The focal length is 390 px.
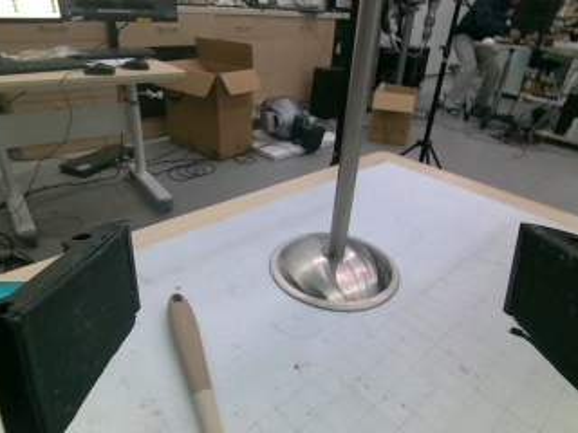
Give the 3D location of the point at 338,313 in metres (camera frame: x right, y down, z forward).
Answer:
(0.049, 0.097, 0.393)

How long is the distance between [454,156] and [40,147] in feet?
8.792

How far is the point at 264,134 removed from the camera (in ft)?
9.054

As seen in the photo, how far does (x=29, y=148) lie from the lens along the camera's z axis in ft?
7.080

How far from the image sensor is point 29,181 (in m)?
1.982

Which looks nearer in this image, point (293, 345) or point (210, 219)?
point (293, 345)

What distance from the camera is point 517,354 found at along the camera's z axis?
0.359 metres

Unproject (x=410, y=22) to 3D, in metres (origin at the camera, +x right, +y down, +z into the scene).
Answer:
(1.023, -1.631, 3.292)

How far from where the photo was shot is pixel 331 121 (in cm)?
323.2

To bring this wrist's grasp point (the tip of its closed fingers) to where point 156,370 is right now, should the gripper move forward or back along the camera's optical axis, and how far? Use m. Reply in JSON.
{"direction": "forward", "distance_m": 0.203}

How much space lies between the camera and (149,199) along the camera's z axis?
189.5 cm

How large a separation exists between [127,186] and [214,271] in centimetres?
174.6

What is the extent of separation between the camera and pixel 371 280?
0.437 m

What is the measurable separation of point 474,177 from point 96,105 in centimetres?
220.7

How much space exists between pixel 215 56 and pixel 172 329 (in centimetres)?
243.2

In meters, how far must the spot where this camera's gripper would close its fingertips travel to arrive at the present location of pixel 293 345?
0.261

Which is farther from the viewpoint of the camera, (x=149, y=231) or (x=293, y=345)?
(x=149, y=231)

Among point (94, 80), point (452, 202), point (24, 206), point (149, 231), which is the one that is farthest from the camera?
point (24, 206)

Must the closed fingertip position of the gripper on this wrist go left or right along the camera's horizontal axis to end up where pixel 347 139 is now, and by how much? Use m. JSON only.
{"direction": "right", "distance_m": 0.049}

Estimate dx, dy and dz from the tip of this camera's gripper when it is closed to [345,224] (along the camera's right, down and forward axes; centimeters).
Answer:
(5.4, 0.1, 31.5)

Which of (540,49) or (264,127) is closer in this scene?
(264,127)

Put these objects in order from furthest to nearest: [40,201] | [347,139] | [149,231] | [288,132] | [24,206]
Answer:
[288,132], [40,201], [24,206], [149,231], [347,139]

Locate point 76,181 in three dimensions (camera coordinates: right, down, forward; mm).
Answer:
(-1109, -184, 2019)

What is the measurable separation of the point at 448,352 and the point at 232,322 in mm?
201

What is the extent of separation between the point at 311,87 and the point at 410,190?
9.734ft

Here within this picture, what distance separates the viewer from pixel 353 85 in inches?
14.08

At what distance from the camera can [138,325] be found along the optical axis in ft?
1.175
